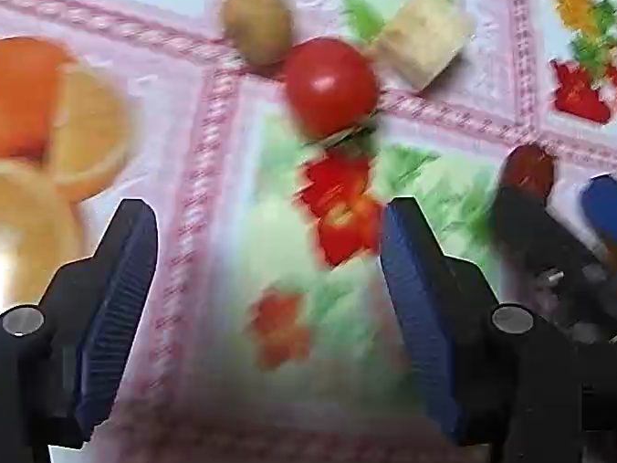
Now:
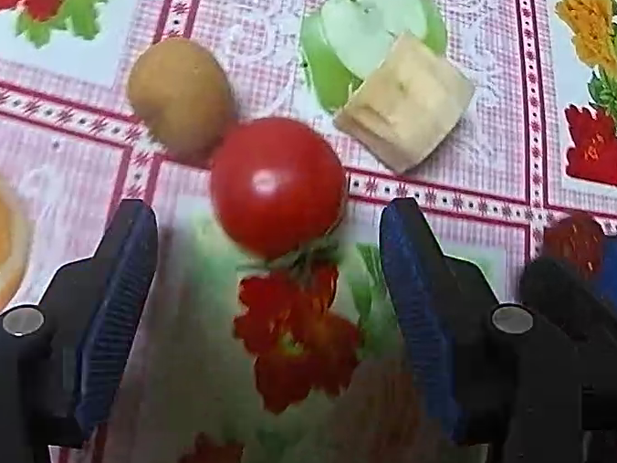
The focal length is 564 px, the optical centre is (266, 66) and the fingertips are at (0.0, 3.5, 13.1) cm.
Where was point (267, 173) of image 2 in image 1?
[325, 75]
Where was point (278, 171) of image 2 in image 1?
[333, 74]
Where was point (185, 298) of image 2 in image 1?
[259, 175]
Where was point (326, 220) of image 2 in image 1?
[368, 112]
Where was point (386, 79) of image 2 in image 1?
[409, 14]
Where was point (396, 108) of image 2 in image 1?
[417, 35]
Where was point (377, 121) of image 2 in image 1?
[403, 44]
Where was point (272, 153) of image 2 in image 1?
[327, 62]
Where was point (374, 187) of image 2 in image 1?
[400, 103]
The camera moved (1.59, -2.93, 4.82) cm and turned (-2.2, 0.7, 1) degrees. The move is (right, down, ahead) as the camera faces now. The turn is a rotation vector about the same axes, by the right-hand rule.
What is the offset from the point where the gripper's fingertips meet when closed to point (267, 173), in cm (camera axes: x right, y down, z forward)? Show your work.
Match in image 1: (325, 75)
Lens distortion: small
Corrected for the turn = (325, 75) rotated by (2.2, -0.7, -1) degrees = (318, 52)
Parallax in y = 52 − 173 = -121 px
Pixels from centre = 52 − 66 = -14 px
Depth = (focal length × move down − pixels from centre × move ahead) / parallax = (564 × (-2.93) − (-14) × 4.82) / (-121) = (-1652.52 − (-67.48)) / (-121) = -1585.04 / (-121) = 13.1 cm
Right of the camera = (x − centre x) × depth / focal length = (267 − 266) × 13.1 / 564 = 0.0 cm
Down from the camera = (y − centre y) × depth / focal length = (173 − 66) × 13.1 / 564 = 2.5 cm
From the fingertips = (right, down, depth) − fingertips = (0.0, 2.5, 13.1) − (0.0, 3.5, 13.1) = (0.0, -1.0, 0.0) cm
Between the fingers? yes
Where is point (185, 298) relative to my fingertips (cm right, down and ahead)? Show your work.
Match in image 1: (259, 175)
Lens distortion: too large to triangulate
Estimated depth ≈ 12.9 cm
Right of the camera ≈ -2.0 cm
Down from the camera ≈ 5.7 cm
From the fingertips = (right, down, depth) − fingertips = (-2.0, 5.7, 12.9) − (0.0, 3.5, 13.1) = (-2.0, 2.2, -0.2) cm
Between the fingers? no
